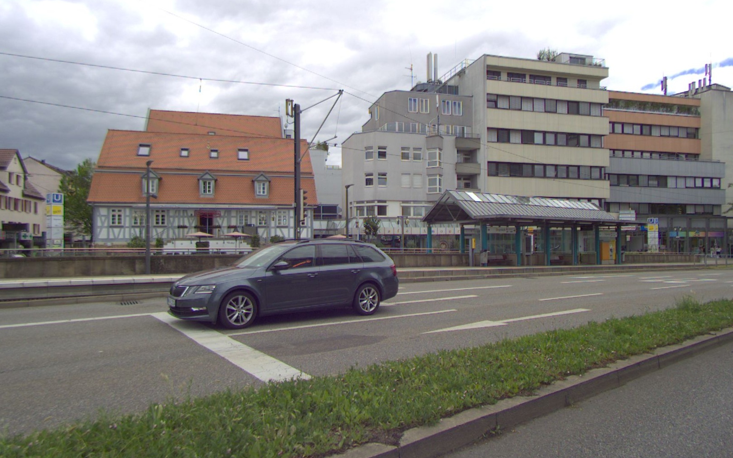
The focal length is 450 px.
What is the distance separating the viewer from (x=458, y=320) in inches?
320

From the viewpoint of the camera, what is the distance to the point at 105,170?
1418 inches

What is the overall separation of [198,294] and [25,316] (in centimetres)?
458

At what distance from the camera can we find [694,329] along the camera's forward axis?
648 centimetres

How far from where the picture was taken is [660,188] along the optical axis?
66.0 m

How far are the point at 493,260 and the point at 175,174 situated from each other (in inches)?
1051

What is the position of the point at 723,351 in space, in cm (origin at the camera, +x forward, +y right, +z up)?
(606, 465, -154)

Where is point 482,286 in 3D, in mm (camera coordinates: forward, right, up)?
(14254, 3643, -1742)

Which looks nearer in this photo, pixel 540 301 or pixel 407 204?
pixel 540 301

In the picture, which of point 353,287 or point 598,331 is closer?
point 598,331

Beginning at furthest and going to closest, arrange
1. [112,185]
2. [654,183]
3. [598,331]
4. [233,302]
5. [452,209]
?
[654,183] > [112,185] > [452,209] > [233,302] > [598,331]

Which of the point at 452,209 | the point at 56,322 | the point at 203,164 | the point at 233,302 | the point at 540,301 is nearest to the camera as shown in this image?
the point at 233,302

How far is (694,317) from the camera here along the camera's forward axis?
729 cm

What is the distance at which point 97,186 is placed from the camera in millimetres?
34998

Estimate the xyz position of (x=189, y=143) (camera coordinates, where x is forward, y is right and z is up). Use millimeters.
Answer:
(40924, -16627, 7679)

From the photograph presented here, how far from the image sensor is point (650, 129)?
69.1 metres

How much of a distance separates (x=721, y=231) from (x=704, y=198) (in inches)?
217

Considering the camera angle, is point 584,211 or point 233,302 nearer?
point 233,302

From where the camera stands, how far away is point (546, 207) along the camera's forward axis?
113 feet

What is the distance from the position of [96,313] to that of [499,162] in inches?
2026

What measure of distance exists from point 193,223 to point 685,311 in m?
35.0

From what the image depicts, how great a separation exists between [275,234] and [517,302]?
27.5 metres

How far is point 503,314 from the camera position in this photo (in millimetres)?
8943
